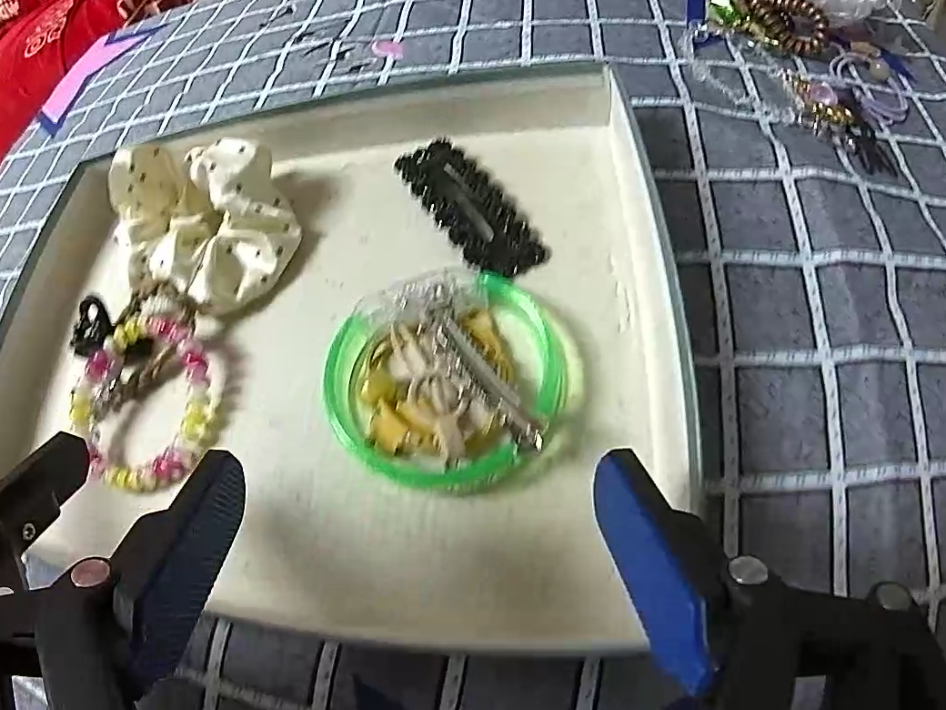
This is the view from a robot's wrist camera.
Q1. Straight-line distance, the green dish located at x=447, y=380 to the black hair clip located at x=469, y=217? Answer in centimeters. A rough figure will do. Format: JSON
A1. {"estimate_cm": 7}

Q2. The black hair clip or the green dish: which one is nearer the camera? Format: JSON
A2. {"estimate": "green dish"}

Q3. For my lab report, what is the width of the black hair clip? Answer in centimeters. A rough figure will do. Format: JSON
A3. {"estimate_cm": 3}

